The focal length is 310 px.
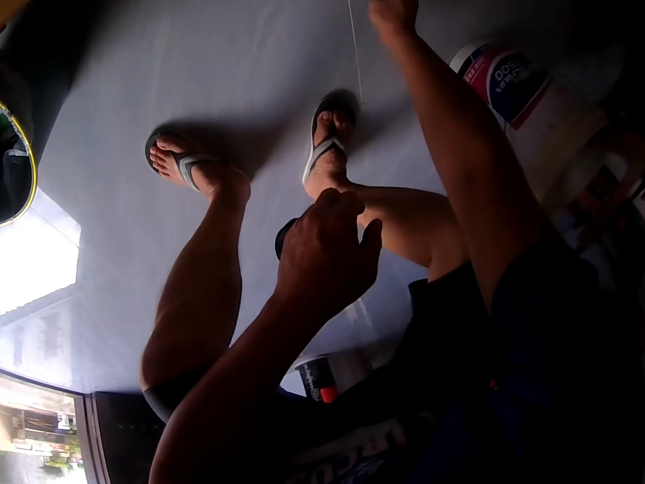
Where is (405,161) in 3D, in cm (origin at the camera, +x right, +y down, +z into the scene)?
(23.6, -22.2, 81.7)

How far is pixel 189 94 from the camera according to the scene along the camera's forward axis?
0.468 m

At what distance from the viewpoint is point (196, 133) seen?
56.0 cm

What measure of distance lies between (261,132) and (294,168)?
14.1 cm

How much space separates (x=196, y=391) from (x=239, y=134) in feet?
1.644

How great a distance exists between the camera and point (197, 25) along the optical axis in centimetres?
37.3

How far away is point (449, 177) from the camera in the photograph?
0.317m

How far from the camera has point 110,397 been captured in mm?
1535

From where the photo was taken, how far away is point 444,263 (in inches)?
16.18

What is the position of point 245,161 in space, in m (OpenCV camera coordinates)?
(-0.168, -0.179, 0.648)

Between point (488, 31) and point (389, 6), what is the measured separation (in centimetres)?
39.8

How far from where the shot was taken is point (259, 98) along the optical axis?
53.2 cm

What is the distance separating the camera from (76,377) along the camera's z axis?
1.700m

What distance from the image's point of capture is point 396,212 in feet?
1.648

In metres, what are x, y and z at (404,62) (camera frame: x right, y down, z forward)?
(0.119, -0.243, 0.358)

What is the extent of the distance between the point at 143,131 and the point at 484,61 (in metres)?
0.732
